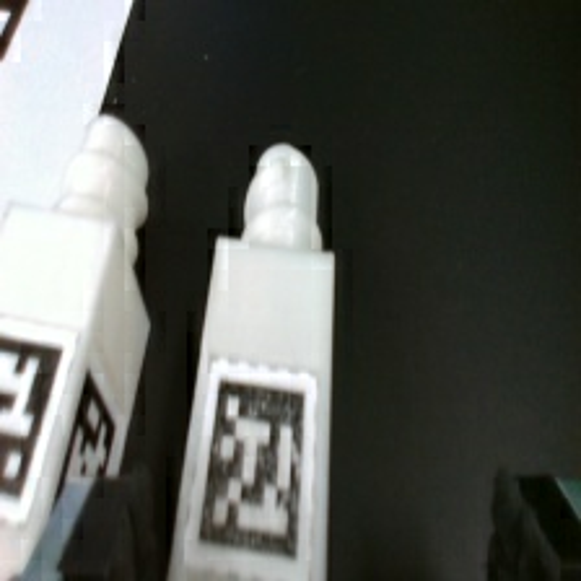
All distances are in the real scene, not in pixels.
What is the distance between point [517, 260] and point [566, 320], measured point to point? 0.018 meters
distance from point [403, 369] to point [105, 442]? 0.085 meters
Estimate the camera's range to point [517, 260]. 0.140 meters
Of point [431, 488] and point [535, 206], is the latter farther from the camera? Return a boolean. true
